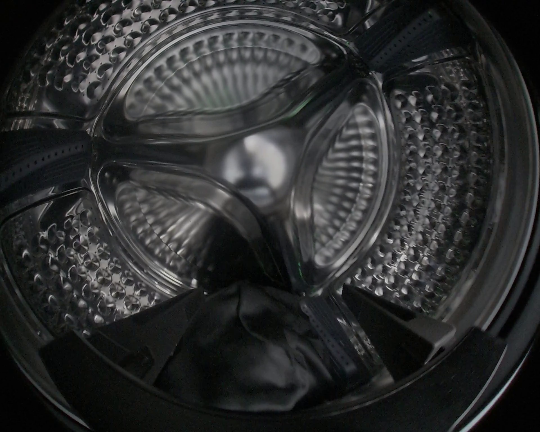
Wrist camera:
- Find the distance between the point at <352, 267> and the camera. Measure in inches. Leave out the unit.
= 9.8
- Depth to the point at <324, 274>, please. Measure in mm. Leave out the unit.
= 261
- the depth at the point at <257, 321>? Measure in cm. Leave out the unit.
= 13.2
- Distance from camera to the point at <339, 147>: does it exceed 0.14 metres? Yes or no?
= Yes.
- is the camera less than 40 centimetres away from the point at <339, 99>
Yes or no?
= Yes.
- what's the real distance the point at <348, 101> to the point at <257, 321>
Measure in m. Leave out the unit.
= 0.309
